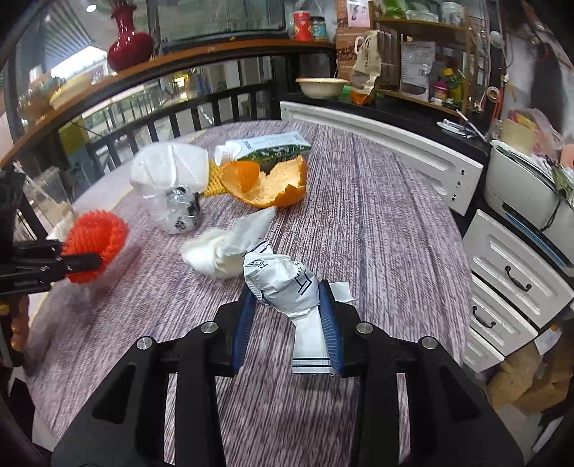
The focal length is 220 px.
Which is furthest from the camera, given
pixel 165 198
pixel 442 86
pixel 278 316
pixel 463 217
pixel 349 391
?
pixel 442 86

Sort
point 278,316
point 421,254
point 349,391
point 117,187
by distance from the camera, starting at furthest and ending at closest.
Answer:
point 117,187 → point 421,254 → point 278,316 → point 349,391

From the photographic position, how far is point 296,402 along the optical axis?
113 mm

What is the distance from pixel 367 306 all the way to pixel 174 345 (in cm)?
14.2

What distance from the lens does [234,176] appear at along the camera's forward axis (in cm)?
23.0

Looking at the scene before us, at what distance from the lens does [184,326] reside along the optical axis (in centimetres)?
15.7

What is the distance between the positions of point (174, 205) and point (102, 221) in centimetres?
8.7

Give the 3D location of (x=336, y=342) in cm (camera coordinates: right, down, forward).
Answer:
(1.8, 4.1, 7.4)

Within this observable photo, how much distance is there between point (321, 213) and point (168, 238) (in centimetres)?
18.3

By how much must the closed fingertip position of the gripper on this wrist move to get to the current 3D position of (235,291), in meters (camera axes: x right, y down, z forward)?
(-0.046, 0.014, 0.053)

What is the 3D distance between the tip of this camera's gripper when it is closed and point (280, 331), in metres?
0.045

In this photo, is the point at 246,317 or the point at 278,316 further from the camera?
the point at 278,316

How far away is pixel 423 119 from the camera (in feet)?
1.533

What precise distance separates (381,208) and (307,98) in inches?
25.54

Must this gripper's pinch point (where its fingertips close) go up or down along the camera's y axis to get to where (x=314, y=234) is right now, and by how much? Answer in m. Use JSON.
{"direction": "up", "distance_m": 0.034}

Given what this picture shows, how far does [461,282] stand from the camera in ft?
0.529

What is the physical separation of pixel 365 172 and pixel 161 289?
12.26 inches

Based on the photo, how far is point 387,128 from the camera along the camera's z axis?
50.4 cm

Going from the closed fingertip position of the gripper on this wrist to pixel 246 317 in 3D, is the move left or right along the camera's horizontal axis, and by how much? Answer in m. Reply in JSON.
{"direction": "left", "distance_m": 0.020}

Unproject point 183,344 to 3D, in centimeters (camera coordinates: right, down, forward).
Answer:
(-3.8, 4.1, 6.7)

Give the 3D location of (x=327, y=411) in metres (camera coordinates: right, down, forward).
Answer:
(0.025, 0.115, 0.106)

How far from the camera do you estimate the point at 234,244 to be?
12.6cm

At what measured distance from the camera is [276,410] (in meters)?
0.109

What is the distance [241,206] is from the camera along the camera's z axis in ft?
0.889

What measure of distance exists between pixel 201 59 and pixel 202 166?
0.656 metres

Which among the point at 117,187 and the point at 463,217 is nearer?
the point at 117,187
